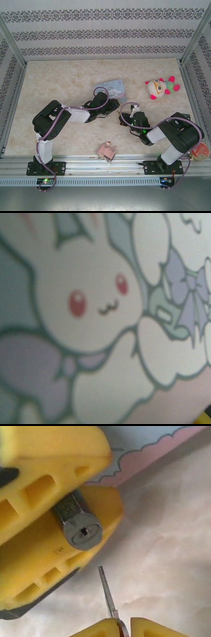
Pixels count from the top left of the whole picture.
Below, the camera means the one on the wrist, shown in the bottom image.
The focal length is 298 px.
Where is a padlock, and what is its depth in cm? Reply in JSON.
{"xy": [76, 525], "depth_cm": 10.0}
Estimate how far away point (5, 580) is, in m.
0.115
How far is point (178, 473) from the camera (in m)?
0.157
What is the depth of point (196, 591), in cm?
12.4
